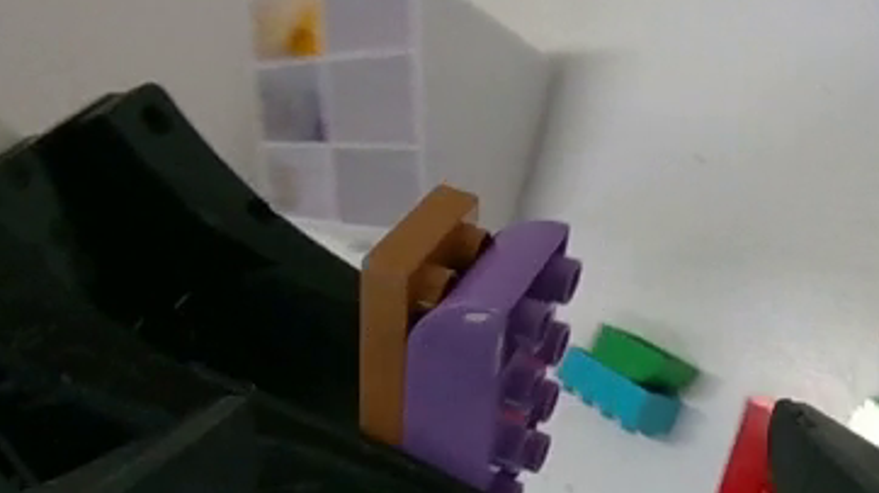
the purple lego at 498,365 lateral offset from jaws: left: 3 millimeters
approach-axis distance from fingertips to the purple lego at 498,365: 21 millimeters
